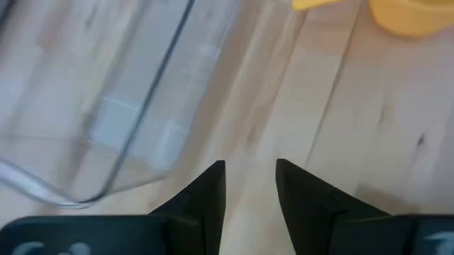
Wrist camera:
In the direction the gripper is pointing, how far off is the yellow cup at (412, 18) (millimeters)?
94 millimeters

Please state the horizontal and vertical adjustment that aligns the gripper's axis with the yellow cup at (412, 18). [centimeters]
right by 12.8 centimeters, up by 7.6 centimeters

